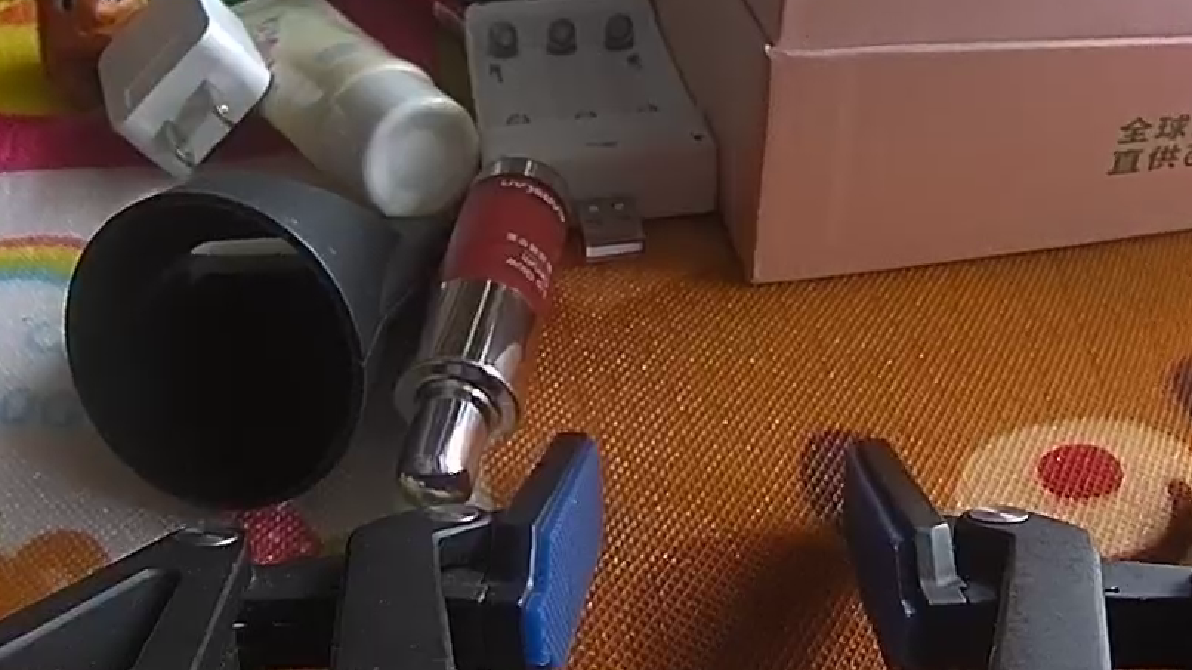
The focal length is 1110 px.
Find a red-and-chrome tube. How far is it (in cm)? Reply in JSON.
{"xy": [487, 327], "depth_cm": 17.5}
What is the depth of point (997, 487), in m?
0.177
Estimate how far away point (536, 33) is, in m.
0.275
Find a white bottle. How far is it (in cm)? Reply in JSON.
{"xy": [363, 110], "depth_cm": 21.1}
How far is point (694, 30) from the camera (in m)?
0.244
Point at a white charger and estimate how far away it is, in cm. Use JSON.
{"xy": [182, 90], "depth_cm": 22.3}
